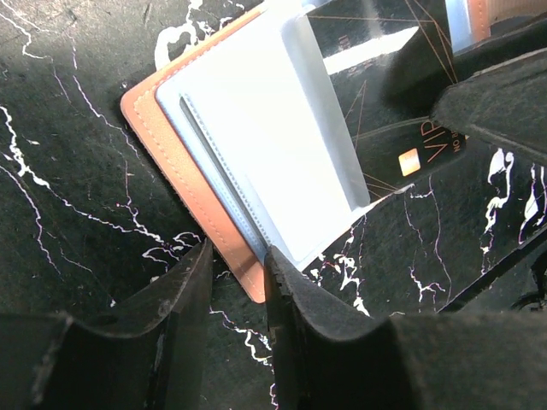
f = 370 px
**Question:** Compared to the point at (79, 274), how much farther from the lens is the point at (371, 160)? Round it.
**Answer:** by 3cm

**Question:** Is the camera more than 30cm away from the point at (540, 36)?
**Answer:** no

**Question:** Depth estimate for the point at (31, 34), please. Round it.
**Answer:** The camera is 10cm from the point at (31, 34).

